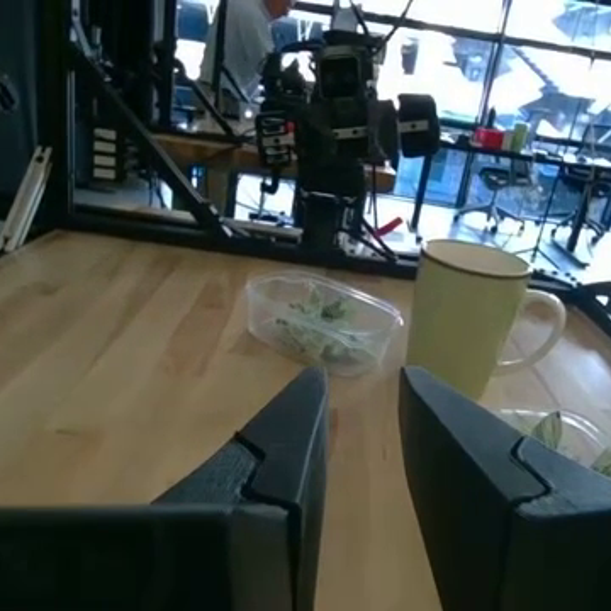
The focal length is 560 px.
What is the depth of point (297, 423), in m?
0.080
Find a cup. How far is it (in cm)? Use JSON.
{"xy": [474, 294], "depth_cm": 44.1}
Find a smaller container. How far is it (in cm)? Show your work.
Location: (328, 325)
Edge pixels: (247, 294), (387, 347)
Apparent span = √((387 − 247)² + (347 − 294)²) = 150 px
Physical span ≈ 13.9 cm
Depth = focal length × physical span / apparent span = 560 × 13.9 / 150 = 51.9 cm
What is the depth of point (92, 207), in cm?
78.2
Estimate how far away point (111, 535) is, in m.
0.035
